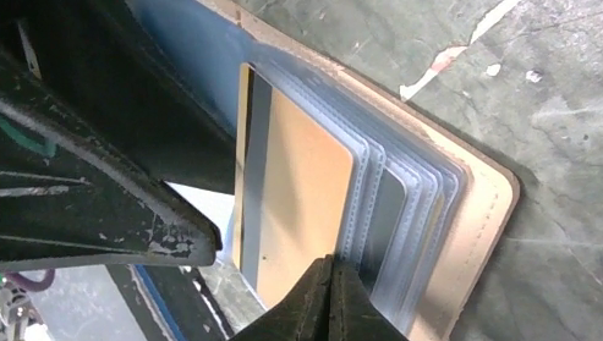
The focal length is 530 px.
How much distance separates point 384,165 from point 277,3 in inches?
2.37

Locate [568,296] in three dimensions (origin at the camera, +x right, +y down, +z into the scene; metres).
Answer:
(0.061, 0.029, 0.115)

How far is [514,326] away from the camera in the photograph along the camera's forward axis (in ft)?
0.42

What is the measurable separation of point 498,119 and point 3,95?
112mm

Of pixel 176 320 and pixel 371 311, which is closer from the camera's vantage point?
pixel 371 311

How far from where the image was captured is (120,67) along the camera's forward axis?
0.18 metres

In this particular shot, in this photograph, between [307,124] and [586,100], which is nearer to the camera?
[586,100]

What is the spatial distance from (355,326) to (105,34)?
130mm

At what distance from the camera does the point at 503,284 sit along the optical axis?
128 mm

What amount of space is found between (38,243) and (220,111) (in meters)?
0.07

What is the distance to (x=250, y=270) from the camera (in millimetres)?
202

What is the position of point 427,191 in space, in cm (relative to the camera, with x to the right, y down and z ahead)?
(3.1, 0.5, 12.7)

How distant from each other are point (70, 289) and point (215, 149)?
0.37m

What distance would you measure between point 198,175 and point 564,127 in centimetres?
12.9

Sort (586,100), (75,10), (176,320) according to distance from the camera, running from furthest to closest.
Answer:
(176,320), (75,10), (586,100)

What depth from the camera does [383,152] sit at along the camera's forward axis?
0.13 m

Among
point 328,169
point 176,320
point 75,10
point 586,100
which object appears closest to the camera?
point 586,100

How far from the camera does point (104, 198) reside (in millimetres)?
147

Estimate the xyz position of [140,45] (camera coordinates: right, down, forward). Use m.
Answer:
(-0.051, -0.040, 0.178)

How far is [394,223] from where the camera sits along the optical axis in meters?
0.14

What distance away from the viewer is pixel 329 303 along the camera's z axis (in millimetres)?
113

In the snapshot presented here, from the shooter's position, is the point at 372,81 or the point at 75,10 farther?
the point at 75,10

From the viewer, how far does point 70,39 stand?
17.7 cm
